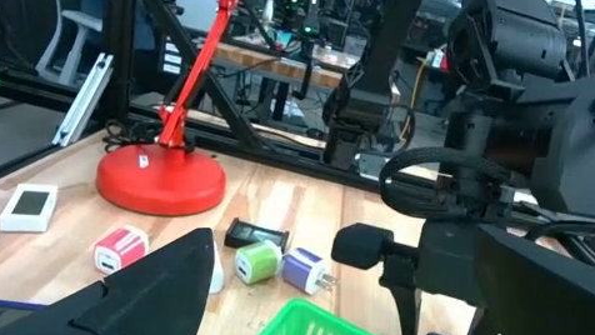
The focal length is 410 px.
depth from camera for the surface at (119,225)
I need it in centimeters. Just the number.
41.4
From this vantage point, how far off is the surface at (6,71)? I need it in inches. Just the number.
27.2
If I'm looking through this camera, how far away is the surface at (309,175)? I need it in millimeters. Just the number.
636
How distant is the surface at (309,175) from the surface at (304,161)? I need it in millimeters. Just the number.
23
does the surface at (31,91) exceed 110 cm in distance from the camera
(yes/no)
No
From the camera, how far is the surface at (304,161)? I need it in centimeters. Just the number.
63.6
